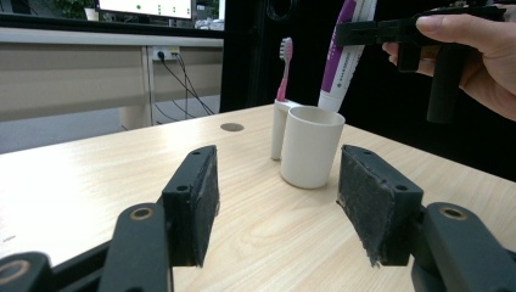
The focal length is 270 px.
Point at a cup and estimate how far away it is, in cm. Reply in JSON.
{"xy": [307, 128], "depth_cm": 32.0}
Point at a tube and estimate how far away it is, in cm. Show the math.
Position in the image: (336, 78)
Endpoints: (329, 48), (359, 57)
Apparent size = sqrt((359 - 329)**2 + (57 - 48)**2) = 31 px
True size ~ 3.5 cm
Depth = focal length * true size / apparent size = 270 * 3.5 / 31 = 30.5 cm
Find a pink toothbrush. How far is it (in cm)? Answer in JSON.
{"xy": [287, 45], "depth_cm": 36.2}
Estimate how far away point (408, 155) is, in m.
0.504
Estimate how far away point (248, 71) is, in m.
1.453
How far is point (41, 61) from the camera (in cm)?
116.8
